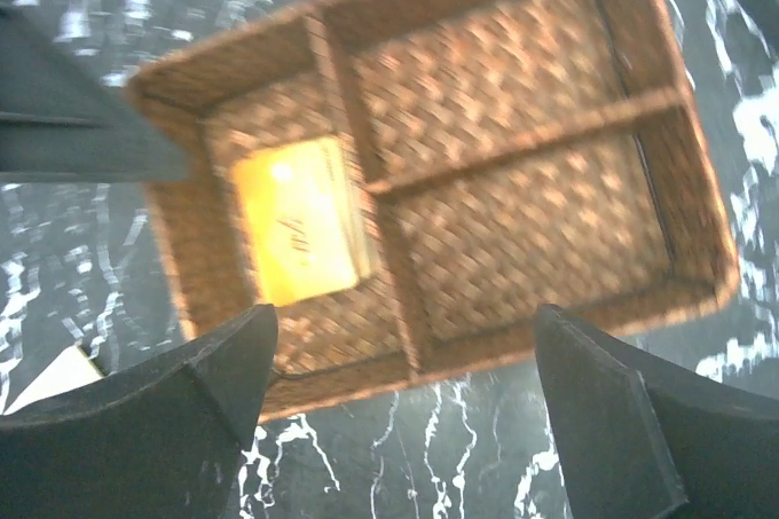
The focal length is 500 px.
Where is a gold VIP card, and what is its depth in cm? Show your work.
Position in the image: (292, 186)
Edges: (283, 147), (320, 295)
Apparent size = sqrt((320 - 283)^2 + (295 - 147)^2) = 153 px
Real size ≈ 9.0 cm
Depth = focal length * real size / apparent size = 500 * 9.0 / 153 = 29.4 cm
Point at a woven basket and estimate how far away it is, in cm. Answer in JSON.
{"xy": [492, 83], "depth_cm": 30.1}
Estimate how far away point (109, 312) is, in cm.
34.5
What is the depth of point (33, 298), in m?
0.352
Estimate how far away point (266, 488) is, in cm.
33.4
